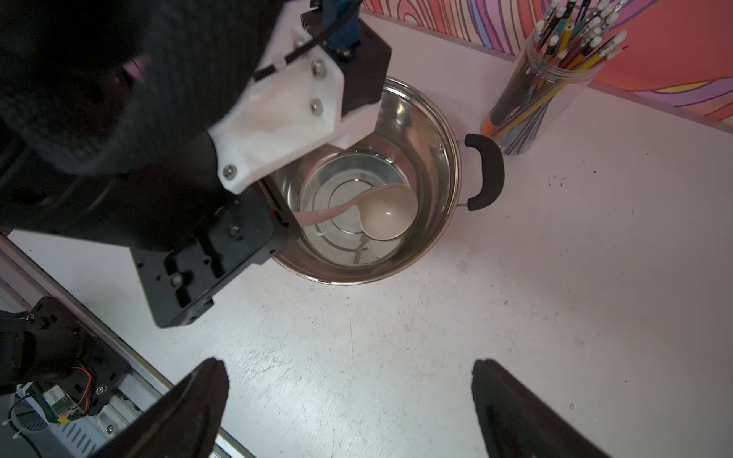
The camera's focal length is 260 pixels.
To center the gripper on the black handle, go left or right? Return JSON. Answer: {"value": "right"}
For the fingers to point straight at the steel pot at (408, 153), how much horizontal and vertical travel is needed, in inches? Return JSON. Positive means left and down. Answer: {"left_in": -3.1, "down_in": -0.4}
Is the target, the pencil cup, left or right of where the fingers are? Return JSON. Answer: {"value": "right"}
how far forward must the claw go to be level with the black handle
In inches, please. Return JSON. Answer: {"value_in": 8.8}
